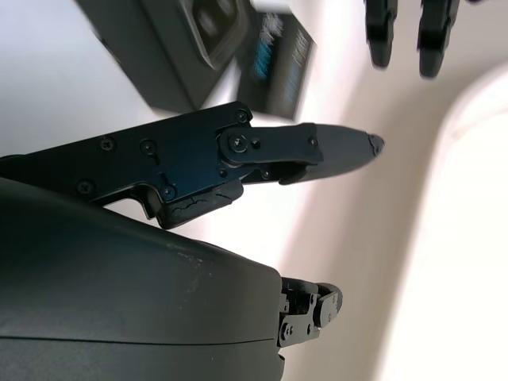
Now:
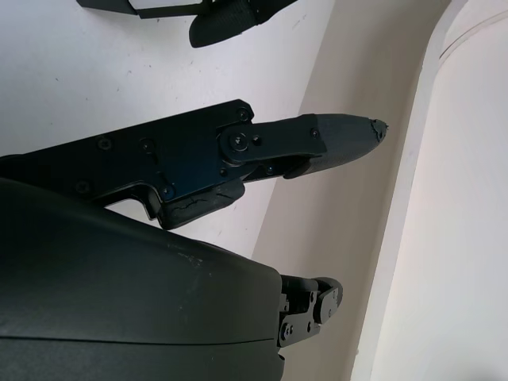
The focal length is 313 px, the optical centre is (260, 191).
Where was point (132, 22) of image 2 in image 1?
hidden
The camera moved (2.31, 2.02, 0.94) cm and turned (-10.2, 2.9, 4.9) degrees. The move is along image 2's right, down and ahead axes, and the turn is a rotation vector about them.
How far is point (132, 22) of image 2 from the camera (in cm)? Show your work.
In image 1: hidden, so can't triangulate
Depth by eye ≈ 20.5 cm
